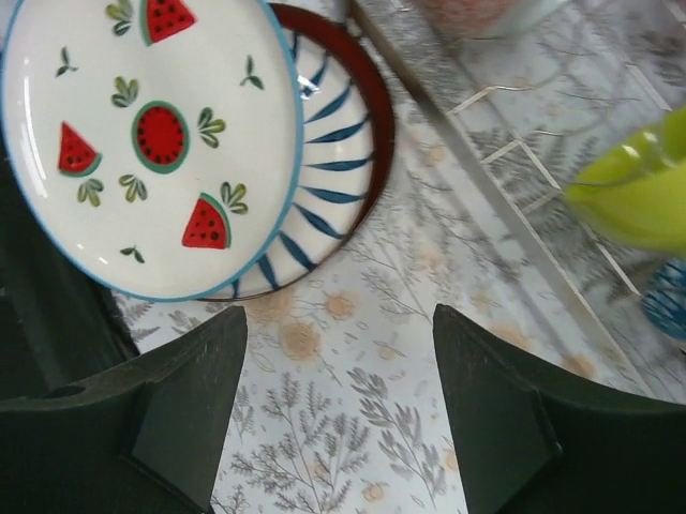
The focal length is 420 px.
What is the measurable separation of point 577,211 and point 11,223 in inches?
16.31

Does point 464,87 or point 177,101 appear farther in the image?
point 464,87

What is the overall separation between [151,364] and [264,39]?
16.6 centimetres

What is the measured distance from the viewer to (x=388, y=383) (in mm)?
302

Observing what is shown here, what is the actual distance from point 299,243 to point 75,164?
145 mm

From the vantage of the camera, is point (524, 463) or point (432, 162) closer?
point (524, 463)

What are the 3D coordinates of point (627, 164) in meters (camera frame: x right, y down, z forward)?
(0.169, -0.058, 0.248)

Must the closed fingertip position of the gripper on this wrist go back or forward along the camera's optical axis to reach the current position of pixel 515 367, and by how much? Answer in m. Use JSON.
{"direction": "back", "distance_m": 0.061}

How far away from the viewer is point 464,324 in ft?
0.39

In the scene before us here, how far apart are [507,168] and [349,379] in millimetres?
191

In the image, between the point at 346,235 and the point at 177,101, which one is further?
the point at 346,235

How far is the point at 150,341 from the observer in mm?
322

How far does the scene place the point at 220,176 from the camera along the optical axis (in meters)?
0.23

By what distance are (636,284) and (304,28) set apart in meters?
0.29

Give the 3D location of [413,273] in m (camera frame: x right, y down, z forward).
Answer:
(0.050, 0.009, 0.306)

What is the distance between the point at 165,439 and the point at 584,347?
0.29 metres

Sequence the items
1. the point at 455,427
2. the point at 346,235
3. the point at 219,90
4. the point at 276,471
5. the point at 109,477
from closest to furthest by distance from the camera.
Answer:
the point at 109,477 → the point at 455,427 → the point at 219,90 → the point at 346,235 → the point at 276,471

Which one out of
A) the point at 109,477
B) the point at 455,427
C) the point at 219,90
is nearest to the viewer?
the point at 109,477

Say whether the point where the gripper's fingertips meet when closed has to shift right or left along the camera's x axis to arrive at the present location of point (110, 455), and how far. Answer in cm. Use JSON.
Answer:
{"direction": "left", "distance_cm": 3.4}

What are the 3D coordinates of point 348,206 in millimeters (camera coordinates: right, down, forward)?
(4, -37, 277)

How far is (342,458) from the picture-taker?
0.30m

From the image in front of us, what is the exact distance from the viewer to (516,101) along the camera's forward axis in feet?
1.00

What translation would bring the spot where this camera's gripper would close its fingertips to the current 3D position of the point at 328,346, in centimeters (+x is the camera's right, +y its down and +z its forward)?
(-1.0, 4.3, 15.9)

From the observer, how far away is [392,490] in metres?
0.30

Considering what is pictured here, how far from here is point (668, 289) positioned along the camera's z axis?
0.24m

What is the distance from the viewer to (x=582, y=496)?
0.201ft

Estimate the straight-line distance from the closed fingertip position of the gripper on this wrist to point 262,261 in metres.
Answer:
0.14
